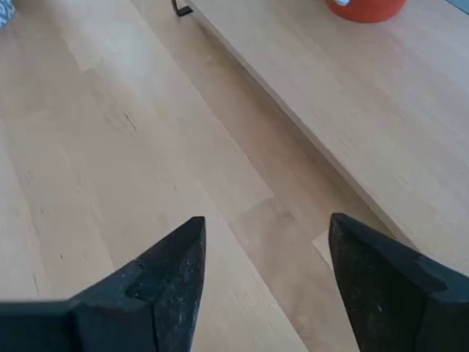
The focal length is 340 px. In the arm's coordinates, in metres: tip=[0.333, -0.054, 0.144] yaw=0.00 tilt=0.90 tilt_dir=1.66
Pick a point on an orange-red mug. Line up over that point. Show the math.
Orange-red mug: pixel (376, 3)
Spot straight below the gripper: (277, 315)
Offset right in the picture: about 0.102 m
Offset up in the picture: about 0.246 m
Picture right, in the arm's axes = (cos(yaw), sin(yaw)) = (cos(0.00), sin(0.00)) = (1.000, 0.000)
Picture up, in the arm's axes = (-sin(yaw), cos(yaw)) = (0.000, 1.000)
Move = offset right * picture right + offset up * picture up = 0.102 * (1.000, 0.000) + 0.246 * (0.000, 1.000) = (0.102, 0.246) m
Target = tip + move = (0.333, -0.054) + (0.102, 0.246) = (0.435, 0.192) m
Length of the move = sqrt(0.102^2 + 0.246^2) = 0.266 m
Lined up before the move (within 0.02 m)? 0.266 >= 0.02, so no
